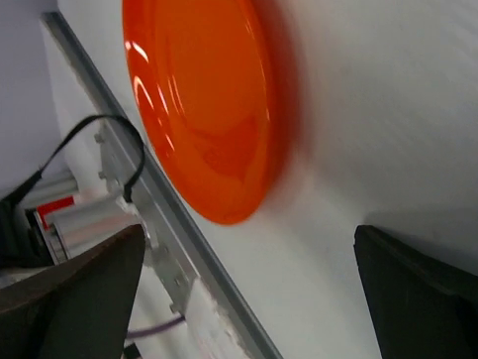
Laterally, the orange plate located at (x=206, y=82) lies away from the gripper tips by 0.023 m to the left.
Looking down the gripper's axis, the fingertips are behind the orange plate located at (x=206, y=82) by 0.089 m.
